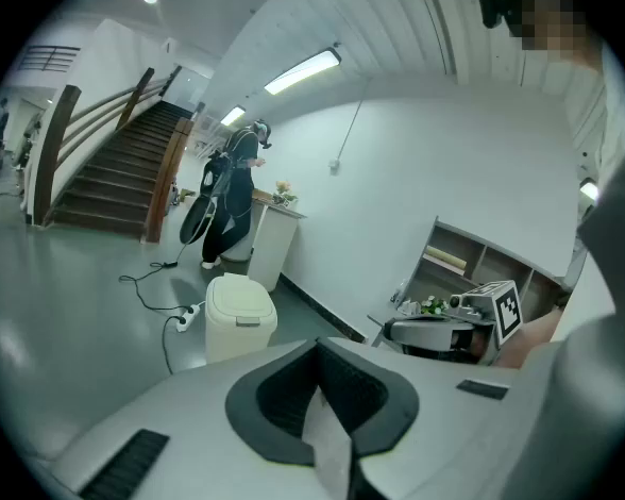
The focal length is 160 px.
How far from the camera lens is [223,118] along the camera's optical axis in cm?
267.4

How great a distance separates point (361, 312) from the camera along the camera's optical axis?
3.785 feet

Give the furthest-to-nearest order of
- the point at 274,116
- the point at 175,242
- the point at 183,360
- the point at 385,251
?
the point at 274,116, the point at 175,242, the point at 385,251, the point at 183,360

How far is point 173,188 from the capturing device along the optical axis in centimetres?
245.2

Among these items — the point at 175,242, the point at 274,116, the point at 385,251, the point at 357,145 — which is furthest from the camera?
the point at 274,116

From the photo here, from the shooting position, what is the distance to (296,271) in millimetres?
1657

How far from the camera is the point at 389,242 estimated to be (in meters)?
1.088

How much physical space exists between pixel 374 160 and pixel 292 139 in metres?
1.375

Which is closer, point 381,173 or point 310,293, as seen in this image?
point 381,173

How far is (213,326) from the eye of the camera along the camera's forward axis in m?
0.370

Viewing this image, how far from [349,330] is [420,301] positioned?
60.8 cm

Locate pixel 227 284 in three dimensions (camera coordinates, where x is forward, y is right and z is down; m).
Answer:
(0.546, -0.311, 0.125)

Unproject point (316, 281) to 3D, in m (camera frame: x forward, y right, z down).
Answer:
(1.474, 0.034, 0.293)

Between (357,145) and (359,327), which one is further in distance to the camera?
(357,145)

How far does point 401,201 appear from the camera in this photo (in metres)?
1.058

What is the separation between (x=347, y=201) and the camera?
4.468 feet

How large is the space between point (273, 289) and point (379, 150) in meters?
1.583

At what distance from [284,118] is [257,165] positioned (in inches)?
67.53

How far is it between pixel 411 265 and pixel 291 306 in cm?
103.1

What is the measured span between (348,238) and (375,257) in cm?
28.9

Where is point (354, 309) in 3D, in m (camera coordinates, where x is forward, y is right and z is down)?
(1.198, 0.332, 0.468)

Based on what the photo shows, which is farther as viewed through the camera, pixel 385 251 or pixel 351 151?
pixel 351 151

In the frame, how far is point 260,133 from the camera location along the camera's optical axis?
1.301 m
